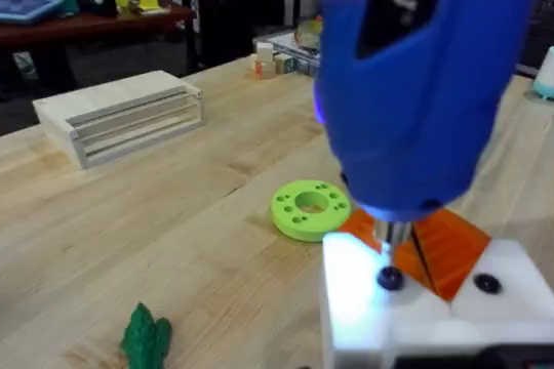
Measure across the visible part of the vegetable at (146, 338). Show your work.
True size ≈ 3.4 cm
Edge pixels: (124, 332), (170, 345)
Size in pixels = √((170 − 124)² + (345 − 332)²) = 48 px
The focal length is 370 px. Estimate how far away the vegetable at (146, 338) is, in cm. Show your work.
Distance = focal length × true size ÷ size in pixels = 370 × 3.4 ÷ 48 = 26.2 cm
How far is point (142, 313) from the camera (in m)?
0.28
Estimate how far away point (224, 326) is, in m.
0.31
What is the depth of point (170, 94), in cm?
53.7
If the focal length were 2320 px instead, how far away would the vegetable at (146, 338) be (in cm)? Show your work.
Distance = focal length × true size ÷ size in pixels = 2320 × 3.4 ÷ 48 = 164.3 cm
